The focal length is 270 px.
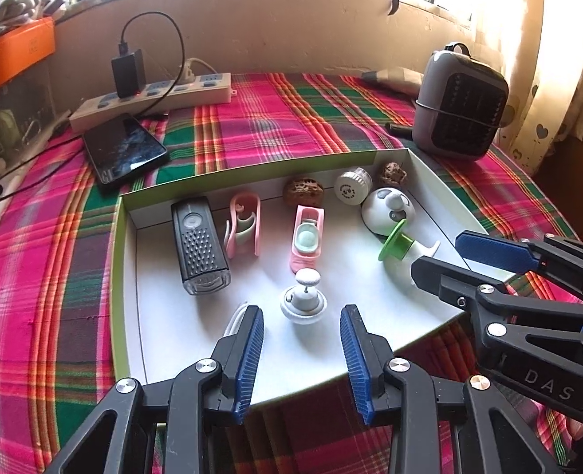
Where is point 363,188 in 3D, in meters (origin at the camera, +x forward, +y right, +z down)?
(0.198, 0.054, -0.036)

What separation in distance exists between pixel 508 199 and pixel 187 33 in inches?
22.44

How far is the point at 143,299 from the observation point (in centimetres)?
14.9

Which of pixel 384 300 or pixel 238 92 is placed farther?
pixel 238 92

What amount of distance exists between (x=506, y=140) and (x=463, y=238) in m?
0.429

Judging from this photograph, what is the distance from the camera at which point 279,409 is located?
4.69 inches

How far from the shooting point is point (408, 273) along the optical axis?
7.00 inches

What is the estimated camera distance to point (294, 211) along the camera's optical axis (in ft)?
0.677

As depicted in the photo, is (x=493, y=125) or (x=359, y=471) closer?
(x=359, y=471)

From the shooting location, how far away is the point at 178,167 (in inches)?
9.23

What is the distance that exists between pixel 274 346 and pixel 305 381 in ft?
0.083

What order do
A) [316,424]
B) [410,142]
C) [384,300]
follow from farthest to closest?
1. [410,142]
2. [384,300]
3. [316,424]

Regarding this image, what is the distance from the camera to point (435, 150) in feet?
0.927

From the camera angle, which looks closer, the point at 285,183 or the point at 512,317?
the point at 512,317

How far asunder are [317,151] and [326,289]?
156 millimetres

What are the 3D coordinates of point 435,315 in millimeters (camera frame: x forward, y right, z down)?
(157, 94, 52)

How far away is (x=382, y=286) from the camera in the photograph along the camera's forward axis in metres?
0.170

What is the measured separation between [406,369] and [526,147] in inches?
38.20

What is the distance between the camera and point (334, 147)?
0.905 feet

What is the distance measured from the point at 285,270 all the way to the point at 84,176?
239 mm

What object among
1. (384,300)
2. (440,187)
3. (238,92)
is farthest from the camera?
(238,92)

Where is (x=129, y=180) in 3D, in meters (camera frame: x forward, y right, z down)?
(0.220, -0.152, -0.053)

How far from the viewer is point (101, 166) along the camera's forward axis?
0.221m
